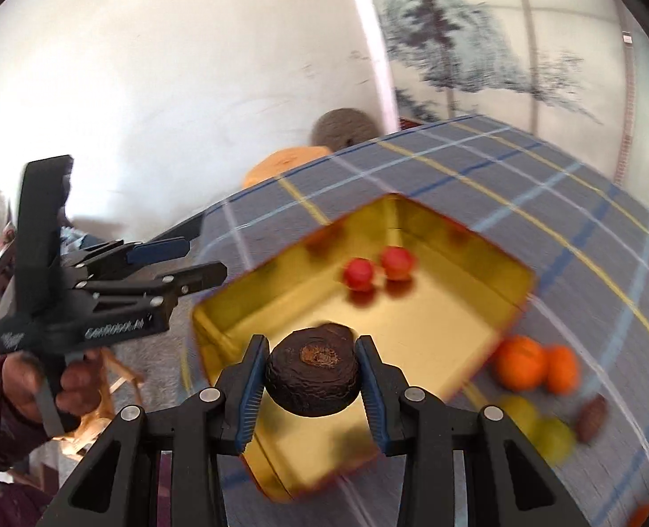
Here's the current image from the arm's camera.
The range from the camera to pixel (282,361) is 9.9 cm.
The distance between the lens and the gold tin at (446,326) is 20.5 cm.
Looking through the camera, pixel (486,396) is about 15.6 cm away.
